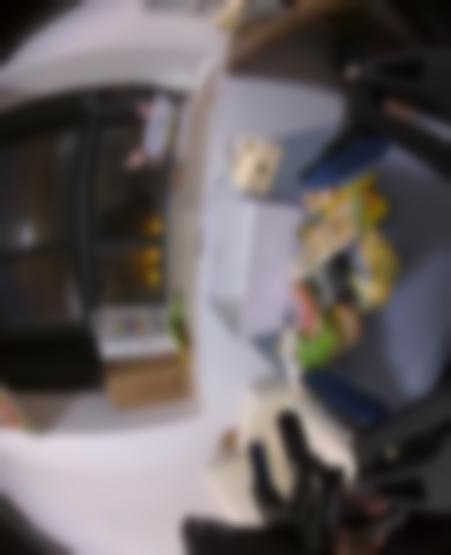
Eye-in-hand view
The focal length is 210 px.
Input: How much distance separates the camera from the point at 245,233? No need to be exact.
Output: 23 inches.
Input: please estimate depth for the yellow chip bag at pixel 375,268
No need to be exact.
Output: 9 inches.
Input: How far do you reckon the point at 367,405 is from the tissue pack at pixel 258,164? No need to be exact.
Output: 18 inches.
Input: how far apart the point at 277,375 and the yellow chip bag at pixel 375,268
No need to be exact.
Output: 36 inches.
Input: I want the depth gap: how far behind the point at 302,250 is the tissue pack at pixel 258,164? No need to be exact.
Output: 3 inches.
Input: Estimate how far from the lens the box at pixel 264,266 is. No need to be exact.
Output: 16 inches.
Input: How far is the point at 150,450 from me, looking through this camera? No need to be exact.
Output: 31 inches.
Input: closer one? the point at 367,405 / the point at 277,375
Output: The point at 367,405.
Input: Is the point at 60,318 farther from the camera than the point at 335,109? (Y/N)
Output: Y.
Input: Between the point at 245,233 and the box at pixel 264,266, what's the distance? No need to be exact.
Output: 8 inches.
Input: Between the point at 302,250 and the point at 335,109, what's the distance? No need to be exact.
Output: 32 inches.
